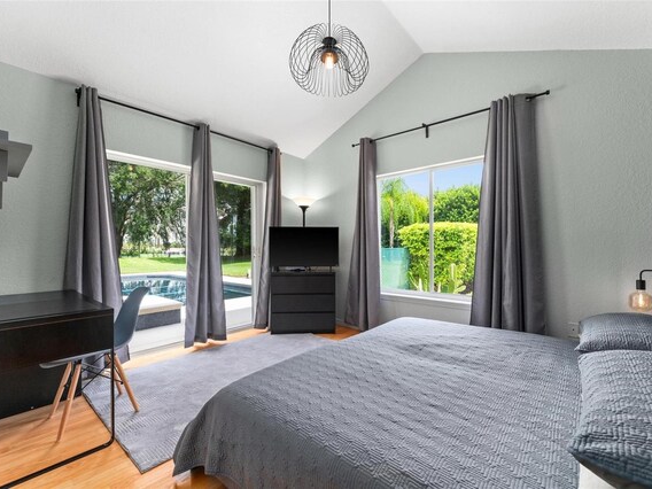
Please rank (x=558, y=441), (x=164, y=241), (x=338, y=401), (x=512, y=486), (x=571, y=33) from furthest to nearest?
(x=164, y=241)
(x=571, y=33)
(x=338, y=401)
(x=558, y=441)
(x=512, y=486)

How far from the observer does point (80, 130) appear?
8.95ft

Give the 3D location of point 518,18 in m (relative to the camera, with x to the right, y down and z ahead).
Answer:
(1.51, -1.76, 2.42)

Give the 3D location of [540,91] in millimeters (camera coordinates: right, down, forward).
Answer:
(1902, -1357, 2731)

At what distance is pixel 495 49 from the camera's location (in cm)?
294

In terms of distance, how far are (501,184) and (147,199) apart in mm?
3569

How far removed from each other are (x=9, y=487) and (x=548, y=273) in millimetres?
3748

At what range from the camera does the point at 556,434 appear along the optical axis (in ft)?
3.23

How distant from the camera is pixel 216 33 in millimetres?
2707

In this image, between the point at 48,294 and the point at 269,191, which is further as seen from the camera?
the point at 269,191

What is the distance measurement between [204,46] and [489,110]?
2632 millimetres

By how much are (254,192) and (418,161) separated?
7.30 ft

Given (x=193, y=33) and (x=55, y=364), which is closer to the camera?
(x=55, y=364)

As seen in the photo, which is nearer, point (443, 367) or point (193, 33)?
point (443, 367)

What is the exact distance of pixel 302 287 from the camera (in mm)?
3968

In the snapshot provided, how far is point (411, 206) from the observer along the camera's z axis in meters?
3.83

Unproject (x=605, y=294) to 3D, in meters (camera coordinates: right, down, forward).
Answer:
(2.22, 0.40, 2.41)

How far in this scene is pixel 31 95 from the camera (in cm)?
258

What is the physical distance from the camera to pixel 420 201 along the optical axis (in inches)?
147

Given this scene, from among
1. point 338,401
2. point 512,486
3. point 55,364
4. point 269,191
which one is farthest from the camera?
point 269,191

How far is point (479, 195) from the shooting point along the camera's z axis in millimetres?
3174

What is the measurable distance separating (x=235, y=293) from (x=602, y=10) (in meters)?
4.45

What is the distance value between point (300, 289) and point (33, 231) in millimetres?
2482
